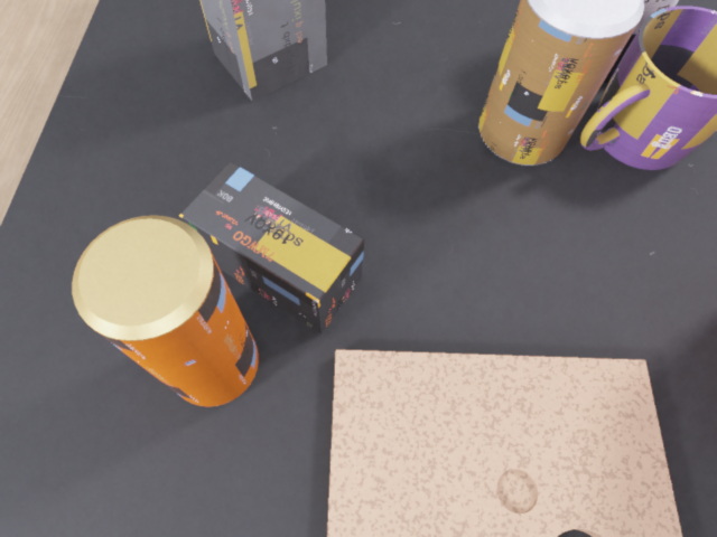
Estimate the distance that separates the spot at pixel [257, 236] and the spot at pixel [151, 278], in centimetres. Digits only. 10.3
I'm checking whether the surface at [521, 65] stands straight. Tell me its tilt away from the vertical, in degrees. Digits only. 0
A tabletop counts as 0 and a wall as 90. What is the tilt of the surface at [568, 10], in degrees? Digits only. 0
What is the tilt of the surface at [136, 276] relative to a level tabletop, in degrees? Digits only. 0
